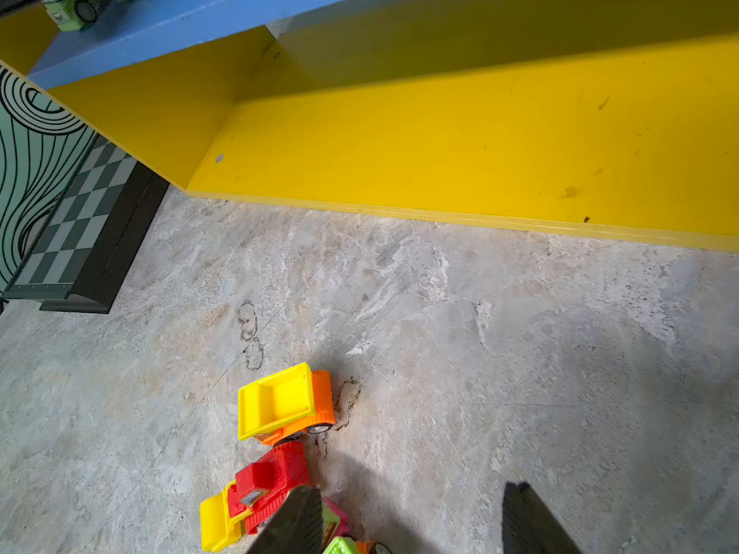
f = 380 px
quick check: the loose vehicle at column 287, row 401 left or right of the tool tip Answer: left
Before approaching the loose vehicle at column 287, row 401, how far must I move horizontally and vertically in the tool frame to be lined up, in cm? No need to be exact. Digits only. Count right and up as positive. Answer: (-6, -5)
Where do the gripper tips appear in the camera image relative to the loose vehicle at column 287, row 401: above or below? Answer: below
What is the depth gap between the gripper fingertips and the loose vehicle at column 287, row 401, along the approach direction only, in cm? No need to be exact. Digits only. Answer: 9
